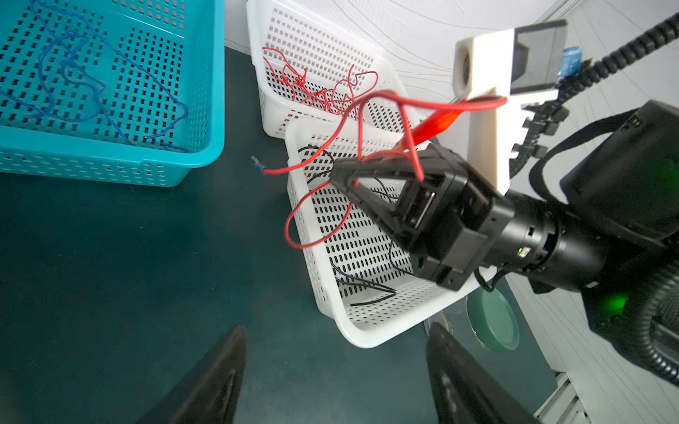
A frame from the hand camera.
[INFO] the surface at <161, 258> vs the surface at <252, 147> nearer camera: The surface at <161, 258>.
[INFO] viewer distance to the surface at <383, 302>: 0.324 m.
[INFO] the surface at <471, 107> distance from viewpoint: 0.133 m.
